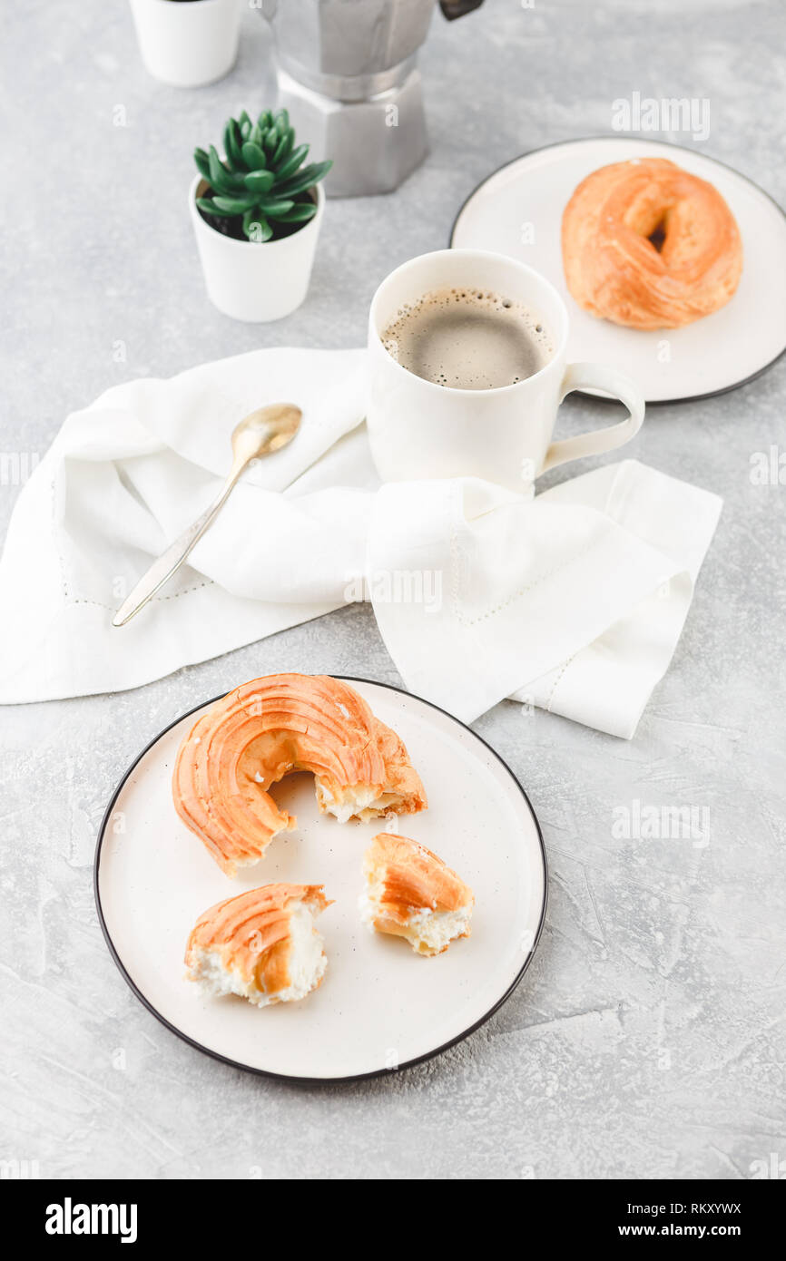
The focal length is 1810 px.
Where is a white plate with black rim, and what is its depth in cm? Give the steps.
Position in the image: (329, 853)
Edge pixels: (103, 928), (545, 886)
Apparent span = √((545 − 103)² + (928 − 886)²) = 444 px
Real span ≈ 19.2 cm
Distance = focal length × real span / apparent span = 1810 × 19.2 / 444 = 78.3 cm
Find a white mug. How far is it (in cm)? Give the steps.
Position in the image: (481, 414)
Edge pixels: (369, 340), (624, 442)
Apparent span = √((624 − 369)² + (442 − 340)²) = 275 px
Real span ≈ 13.1 cm
Distance = focal length × real span / apparent span = 1810 × 13.1 / 275 = 86.2 cm
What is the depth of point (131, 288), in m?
1.005
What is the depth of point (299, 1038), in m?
0.752
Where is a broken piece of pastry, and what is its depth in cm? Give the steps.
Position in the image: (283, 747)
Edge pixels: (171, 786), (398, 740)
Apparent span = √((398 − 171)² + (786 − 740)²) = 232 px
Real span ≈ 10.2 cm
Distance = focal length × real span / apparent span = 1810 × 10.2 / 232 = 79.6 cm
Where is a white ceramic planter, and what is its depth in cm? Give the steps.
Position in the image: (256, 266)
Edge pixels: (200, 255), (309, 278)
Apparent span = √((309 − 200)² + (278 − 255)²) = 111 px
Real span ≈ 6.0 cm
Distance = focal length × real span / apparent span = 1810 × 6.0 / 111 = 97.8 cm
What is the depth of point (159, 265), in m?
1.015
